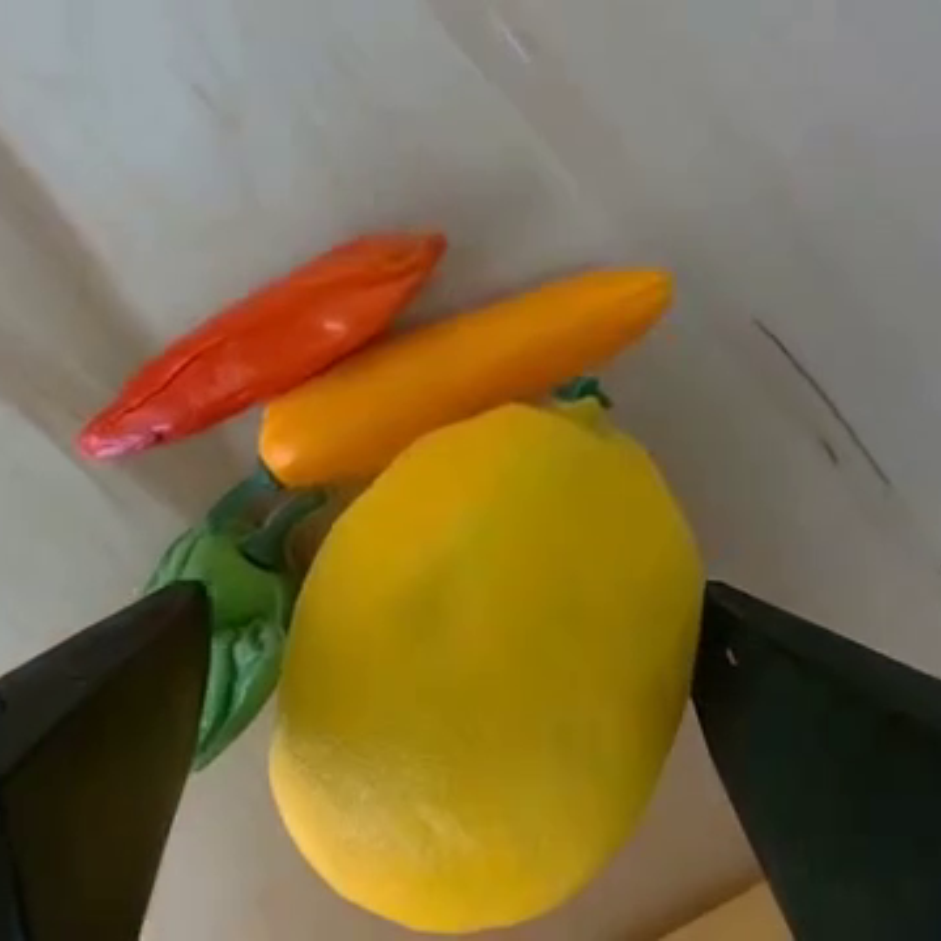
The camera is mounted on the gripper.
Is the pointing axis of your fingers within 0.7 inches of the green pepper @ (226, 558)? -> No.
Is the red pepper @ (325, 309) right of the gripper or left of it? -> Left.
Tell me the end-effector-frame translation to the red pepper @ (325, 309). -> 0.7 inches left / 1.5 inches up / 0.6 inches forward.
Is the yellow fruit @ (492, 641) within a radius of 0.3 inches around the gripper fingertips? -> No.
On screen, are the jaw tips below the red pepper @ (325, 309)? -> Yes.
